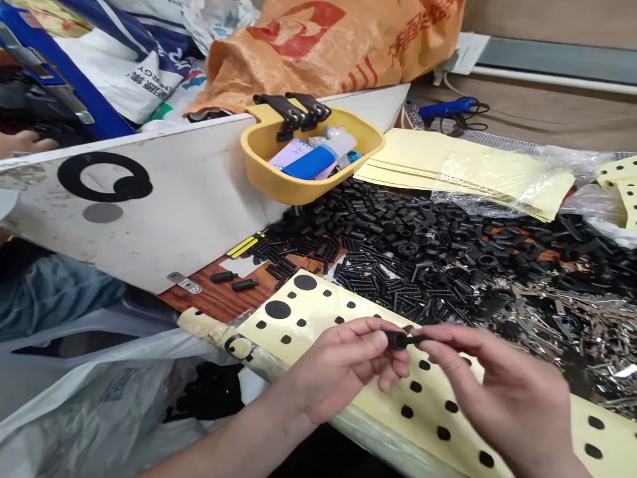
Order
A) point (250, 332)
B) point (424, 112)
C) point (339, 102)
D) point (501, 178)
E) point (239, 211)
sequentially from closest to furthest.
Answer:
point (250, 332) → point (239, 211) → point (501, 178) → point (424, 112) → point (339, 102)

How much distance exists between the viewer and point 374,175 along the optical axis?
1.749 feet

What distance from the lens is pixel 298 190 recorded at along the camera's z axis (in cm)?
25.7

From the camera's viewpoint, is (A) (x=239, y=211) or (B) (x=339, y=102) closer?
(A) (x=239, y=211)

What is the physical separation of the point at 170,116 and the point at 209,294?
0.619 m

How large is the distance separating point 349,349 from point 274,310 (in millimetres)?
156

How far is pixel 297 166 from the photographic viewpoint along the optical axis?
0.237 meters

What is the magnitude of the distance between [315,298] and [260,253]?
149 millimetres

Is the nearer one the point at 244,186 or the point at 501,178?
the point at 244,186

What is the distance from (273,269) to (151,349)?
0.914 feet

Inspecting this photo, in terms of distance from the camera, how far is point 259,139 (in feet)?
0.849

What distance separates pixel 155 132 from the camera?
0.649ft

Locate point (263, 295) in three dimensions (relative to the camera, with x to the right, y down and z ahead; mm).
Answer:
(-85, 116, 342)

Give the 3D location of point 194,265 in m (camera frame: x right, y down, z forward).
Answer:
(-0.196, 0.057, 0.358)

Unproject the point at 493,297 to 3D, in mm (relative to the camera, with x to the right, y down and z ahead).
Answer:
(274, 121, 313)

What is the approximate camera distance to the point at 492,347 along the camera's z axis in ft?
0.466

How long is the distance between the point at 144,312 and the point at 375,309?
78.4 cm

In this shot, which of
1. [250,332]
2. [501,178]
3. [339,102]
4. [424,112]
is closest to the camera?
[250,332]

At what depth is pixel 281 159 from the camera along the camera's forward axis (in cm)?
28.0

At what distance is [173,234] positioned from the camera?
28.9 cm

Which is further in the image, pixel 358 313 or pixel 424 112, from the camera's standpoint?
pixel 424 112

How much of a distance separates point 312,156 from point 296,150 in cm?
6.6

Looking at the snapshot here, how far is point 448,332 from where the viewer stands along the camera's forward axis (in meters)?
0.161
